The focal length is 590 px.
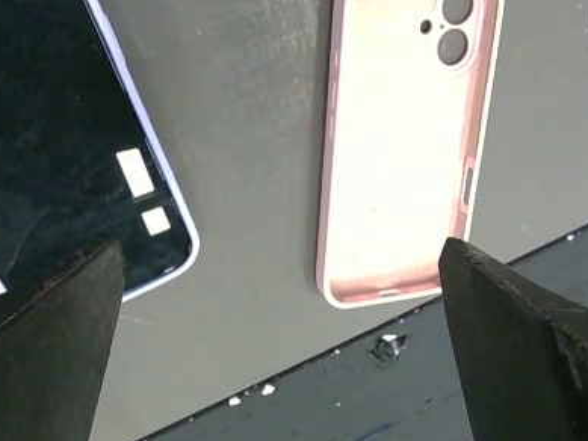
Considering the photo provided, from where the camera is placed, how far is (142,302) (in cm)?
25.0

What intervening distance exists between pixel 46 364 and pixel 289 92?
16.0cm

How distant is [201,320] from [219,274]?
0.02 m

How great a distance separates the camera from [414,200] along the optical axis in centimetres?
27.4

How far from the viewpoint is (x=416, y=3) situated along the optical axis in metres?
0.24

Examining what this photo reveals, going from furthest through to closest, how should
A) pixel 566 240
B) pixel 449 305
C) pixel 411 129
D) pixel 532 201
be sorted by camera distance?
pixel 566 240 > pixel 532 201 > pixel 411 129 > pixel 449 305

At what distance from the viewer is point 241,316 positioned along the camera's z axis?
10.69 inches

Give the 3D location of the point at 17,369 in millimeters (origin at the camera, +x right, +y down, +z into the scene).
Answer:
(-43, 23, 93)

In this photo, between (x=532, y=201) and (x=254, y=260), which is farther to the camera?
(x=532, y=201)

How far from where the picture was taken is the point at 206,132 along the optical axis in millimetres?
231

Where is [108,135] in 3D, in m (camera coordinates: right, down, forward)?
(-0.066, -0.030, 0.205)

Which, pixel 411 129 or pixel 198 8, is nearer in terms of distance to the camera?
pixel 198 8

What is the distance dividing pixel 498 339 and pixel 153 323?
0.578 ft

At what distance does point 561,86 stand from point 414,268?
115mm

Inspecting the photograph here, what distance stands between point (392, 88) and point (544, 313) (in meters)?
0.16

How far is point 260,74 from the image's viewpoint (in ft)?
0.75

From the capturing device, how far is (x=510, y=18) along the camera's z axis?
263mm

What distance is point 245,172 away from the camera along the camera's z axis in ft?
0.80

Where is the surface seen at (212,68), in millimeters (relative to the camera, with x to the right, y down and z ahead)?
(-31, -58, 221)

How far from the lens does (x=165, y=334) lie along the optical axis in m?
0.26

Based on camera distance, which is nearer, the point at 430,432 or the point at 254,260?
the point at 254,260

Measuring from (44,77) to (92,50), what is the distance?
18 millimetres

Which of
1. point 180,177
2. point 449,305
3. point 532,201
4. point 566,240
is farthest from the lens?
point 566,240
